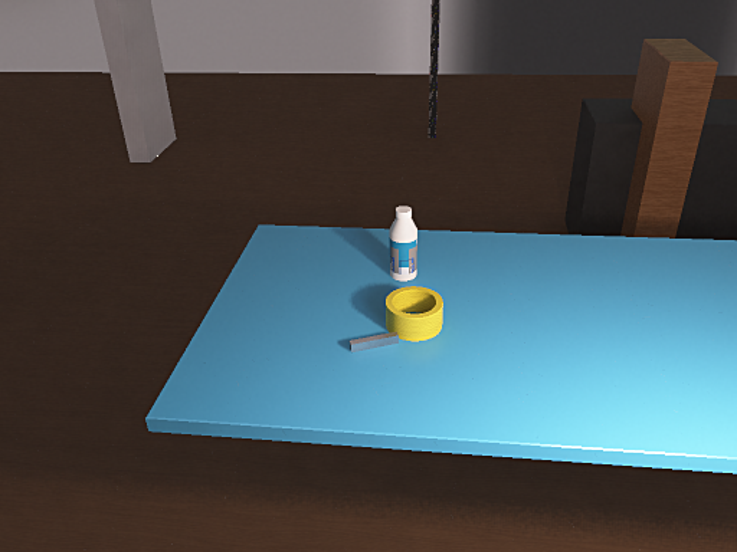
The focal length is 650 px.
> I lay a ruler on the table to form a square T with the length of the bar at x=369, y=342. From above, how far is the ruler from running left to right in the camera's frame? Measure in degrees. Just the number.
75
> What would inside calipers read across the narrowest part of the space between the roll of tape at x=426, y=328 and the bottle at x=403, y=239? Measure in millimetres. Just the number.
97
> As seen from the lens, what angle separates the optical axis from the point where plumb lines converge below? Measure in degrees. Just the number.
59
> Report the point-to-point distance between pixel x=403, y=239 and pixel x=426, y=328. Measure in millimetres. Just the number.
206
